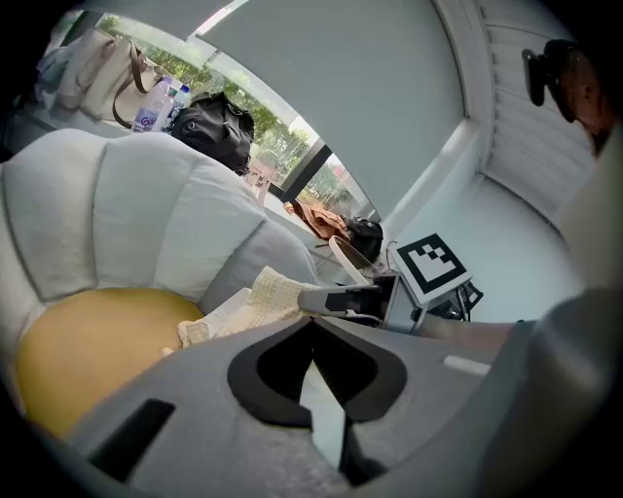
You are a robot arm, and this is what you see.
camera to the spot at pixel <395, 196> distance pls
Roughly 1215 mm
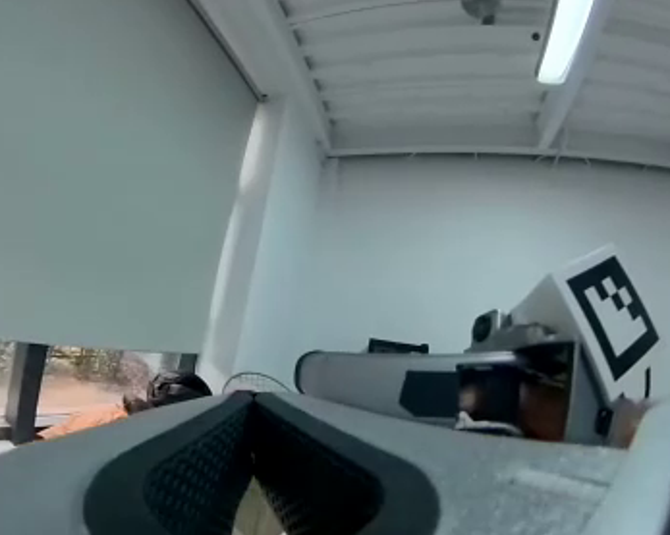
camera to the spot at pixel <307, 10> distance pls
Roughly 1534 mm
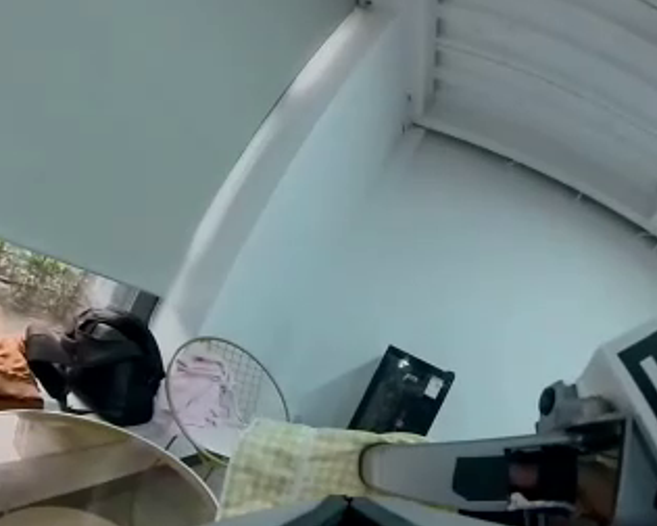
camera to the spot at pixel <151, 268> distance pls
Roughly 1088 mm
